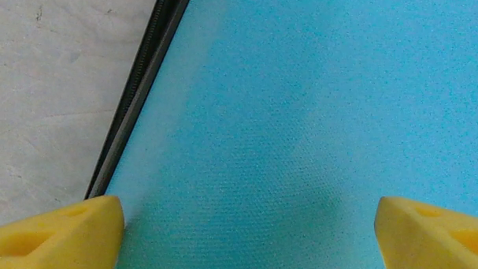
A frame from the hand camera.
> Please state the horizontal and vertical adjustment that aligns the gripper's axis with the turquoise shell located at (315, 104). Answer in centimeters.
2.4 cm right / 2.0 cm up.
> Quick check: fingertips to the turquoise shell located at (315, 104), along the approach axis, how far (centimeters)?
3.2 cm.
